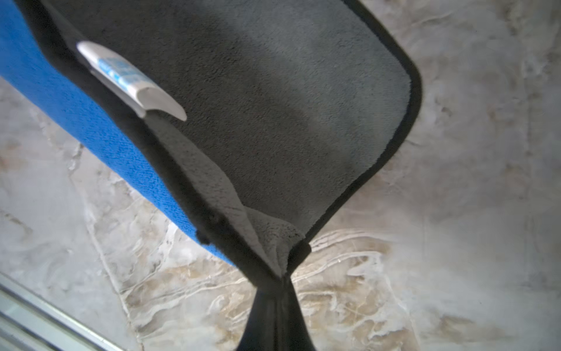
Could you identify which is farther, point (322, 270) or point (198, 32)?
point (322, 270)

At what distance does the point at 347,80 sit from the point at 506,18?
10.8 cm

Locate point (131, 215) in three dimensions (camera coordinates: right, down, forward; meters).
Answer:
(-0.128, 0.034, 0.173)

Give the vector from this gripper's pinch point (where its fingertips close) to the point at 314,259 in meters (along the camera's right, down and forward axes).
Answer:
(0.031, 0.015, 0.067)

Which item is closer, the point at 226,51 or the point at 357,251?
the point at 226,51

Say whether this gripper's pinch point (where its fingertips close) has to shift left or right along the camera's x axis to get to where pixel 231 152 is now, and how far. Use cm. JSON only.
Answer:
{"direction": "left", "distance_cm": 3.2}

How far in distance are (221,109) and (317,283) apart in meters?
0.150

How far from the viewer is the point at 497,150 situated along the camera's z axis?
0.454ft

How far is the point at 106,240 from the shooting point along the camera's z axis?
17.9 centimetres

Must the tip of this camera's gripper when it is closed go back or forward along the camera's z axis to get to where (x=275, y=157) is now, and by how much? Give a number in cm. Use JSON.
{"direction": "forward", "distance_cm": 4.4}

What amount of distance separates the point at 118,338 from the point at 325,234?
0.739ft

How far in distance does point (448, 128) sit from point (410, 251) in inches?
3.54

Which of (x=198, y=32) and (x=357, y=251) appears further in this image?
(x=357, y=251)

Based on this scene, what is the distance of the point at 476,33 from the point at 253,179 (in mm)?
175

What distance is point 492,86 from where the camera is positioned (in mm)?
133

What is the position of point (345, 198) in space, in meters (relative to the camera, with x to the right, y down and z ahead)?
(0.054, 0.017, 0.152)

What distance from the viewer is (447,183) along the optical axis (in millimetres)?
145

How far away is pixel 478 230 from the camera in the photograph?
5.80 inches

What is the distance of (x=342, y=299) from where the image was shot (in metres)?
0.165

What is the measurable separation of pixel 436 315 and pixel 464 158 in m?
0.120

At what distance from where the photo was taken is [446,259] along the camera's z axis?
0.153 meters

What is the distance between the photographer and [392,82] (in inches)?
5.33

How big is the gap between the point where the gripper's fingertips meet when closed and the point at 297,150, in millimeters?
81

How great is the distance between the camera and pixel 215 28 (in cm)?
13.4

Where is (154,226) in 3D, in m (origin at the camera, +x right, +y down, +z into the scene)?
(-0.107, 0.043, 0.172)
